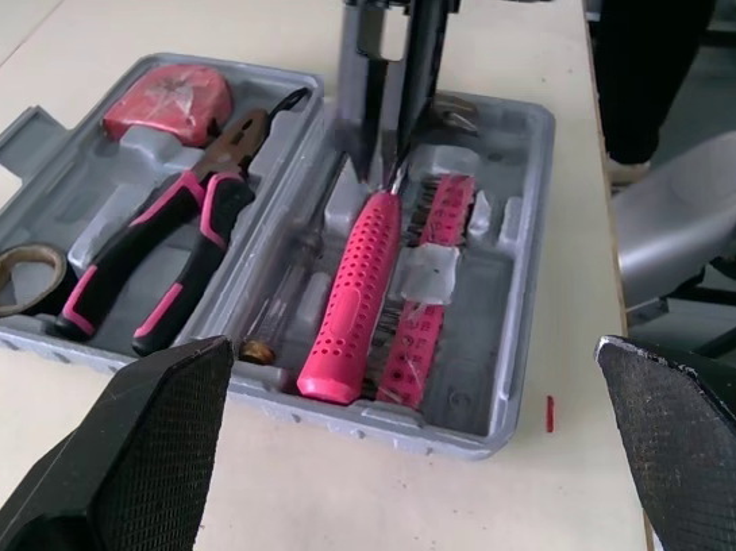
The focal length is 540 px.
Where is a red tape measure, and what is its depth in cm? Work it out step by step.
Position in the image: (165, 96)
Endpoints: (120, 98), (231, 109)
Apparent size = sqrt((231 - 120)^2 + (109 - 98)^2) = 112 px
Physical size: about 6.2 cm
Depth = focal length * physical size / apparent size = 540 * 6.2 / 112 = 29.9 cm
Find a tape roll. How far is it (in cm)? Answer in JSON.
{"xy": [16, 278], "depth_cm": 24.3}
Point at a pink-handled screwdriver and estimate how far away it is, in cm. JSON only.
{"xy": [354, 292], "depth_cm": 21.8}
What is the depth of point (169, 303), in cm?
21.8
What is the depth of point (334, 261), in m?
0.246
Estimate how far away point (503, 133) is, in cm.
29.1
